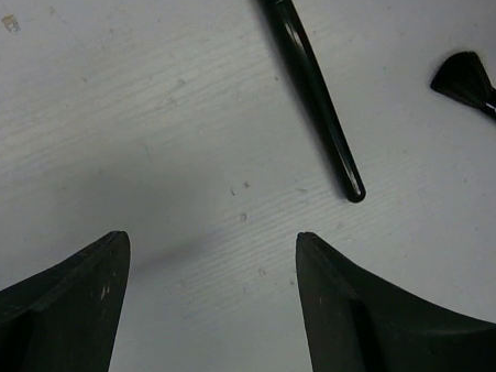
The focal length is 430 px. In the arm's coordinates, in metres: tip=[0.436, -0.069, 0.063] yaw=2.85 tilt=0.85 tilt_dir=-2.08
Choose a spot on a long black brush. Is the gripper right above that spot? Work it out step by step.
Long black brush: at (301, 46)
Spot straight below the gripper: (186, 221)
Offset right in the picture ≈ 0.054 m
Offset up in the picture ≈ 0.082 m
Picture right, in the arm's axes = (cos(yaw), sin(yaw)) = (cos(2.85), sin(2.85)) = (-0.958, 0.287)
Picture up, in the arm's axes = (-sin(yaw), cos(yaw)) = (-0.287, -0.958)
Move = offset right * picture right + offset up * picture up = 0.054 * (-0.958, 0.287) + 0.082 * (-0.287, -0.958) = (-0.075, -0.063) m
Target = tip + move = (0.436, -0.069) + (-0.075, -0.063) = (0.361, -0.132) m
Length of the move = sqrt((-0.075)^2 + (-0.063)^2) = 0.098 m
Lined up (within 0.02 m)? 0.098 >= 0.02, so no
